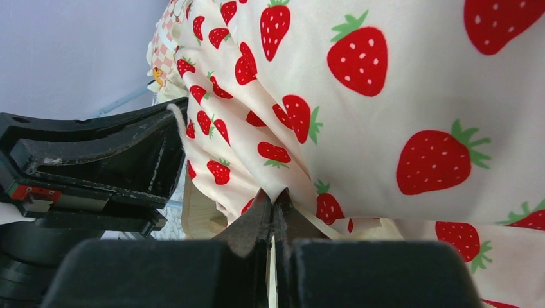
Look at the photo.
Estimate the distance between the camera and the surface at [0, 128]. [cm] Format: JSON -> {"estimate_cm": 15.5}
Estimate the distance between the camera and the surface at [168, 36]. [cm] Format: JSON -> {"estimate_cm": 48.1}
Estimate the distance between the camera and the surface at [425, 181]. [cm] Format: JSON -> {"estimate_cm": 9.4}
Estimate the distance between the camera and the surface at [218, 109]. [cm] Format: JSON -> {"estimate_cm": 14.9}
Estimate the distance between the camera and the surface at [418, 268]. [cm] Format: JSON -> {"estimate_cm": 3.1}
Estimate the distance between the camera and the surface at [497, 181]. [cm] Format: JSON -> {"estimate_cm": 8.4}
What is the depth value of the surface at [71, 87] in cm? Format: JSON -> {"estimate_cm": 57.7}
